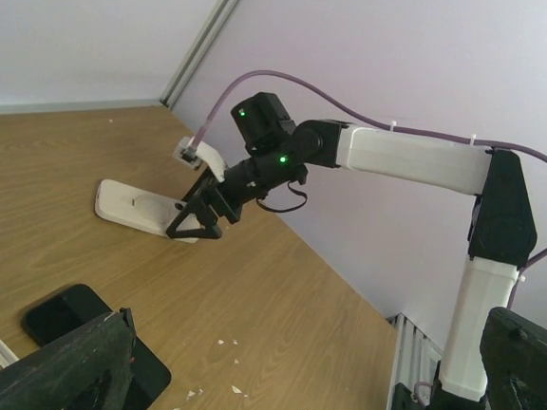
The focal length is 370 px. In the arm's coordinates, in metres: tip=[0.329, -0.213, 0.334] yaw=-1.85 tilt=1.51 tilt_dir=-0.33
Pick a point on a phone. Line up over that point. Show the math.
Phone: pixel (77, 305)
Spot straight below the gripper: below the image
Gap right in the image ≈ -0.063 m
Gap up in the image ≈ 0.211 m
Image right, in the arm's axes = (cos(yaw), sin(yaw)) = (cos(-1.85), sin(-1.85)) = (-0.276, -0.961)
Image up, in the arm's axes = (-sin(yaw), cos(yaw)) = (0.961, -0.276)
Move = gap right × image right + gap up × image up = -0.063 × (-0.276, -0.961) + 0.211 × (0.961, -0.276) = (0.220, 0.002) m
Goal = tip + move = (0.329, -0.213) + (0.220, 0.002) = (0.549, -0.211) m
Length of the move = √(0.220² + 0.002²) = 0.220 m
Lined up already (within 0.02 m)? 0.220 ≥ 0.02, so no
